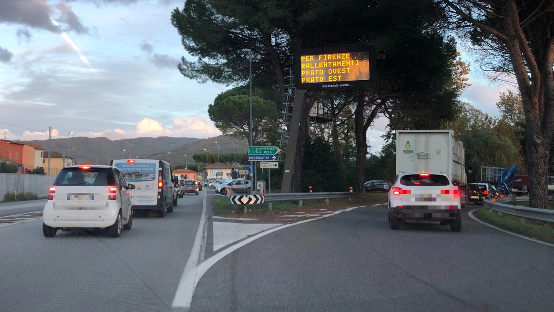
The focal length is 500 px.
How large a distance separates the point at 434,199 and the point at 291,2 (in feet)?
40.8

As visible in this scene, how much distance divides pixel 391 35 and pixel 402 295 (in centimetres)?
1816

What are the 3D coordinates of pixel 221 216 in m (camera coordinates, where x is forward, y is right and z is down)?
(18.12, -2.04, 2.21)

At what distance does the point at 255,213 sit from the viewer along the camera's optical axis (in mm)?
18656

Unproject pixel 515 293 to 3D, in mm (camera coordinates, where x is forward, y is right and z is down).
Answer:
(6297, 3029, 1741)

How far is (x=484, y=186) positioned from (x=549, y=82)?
15.7 meters

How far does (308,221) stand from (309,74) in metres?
7.27

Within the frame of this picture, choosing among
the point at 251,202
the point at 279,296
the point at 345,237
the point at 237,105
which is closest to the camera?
the point at 279,296

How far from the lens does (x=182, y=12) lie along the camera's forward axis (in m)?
25.8

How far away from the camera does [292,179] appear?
25.4 metres

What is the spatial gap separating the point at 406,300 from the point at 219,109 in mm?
48752

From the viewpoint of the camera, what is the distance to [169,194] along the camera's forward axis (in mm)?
19328

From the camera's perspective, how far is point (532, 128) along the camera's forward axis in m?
17.8

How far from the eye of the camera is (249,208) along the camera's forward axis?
64.5ft

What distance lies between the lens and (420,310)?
5484 millimetres

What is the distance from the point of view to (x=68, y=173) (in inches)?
439

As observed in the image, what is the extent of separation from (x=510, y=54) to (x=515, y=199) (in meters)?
11.8

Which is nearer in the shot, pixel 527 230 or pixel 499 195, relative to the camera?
pixel 527 230

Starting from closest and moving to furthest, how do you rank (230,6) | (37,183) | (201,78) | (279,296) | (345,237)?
1. (279,296)
2. (345,237)
3. (230,6)
4. (201,78)
5. (37,183)

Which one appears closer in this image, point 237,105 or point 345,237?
point 345,237

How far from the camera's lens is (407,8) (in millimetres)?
21109

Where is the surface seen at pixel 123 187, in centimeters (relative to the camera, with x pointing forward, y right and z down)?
(1227, -381, 79)

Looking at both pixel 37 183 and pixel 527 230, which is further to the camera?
pixel 37 183
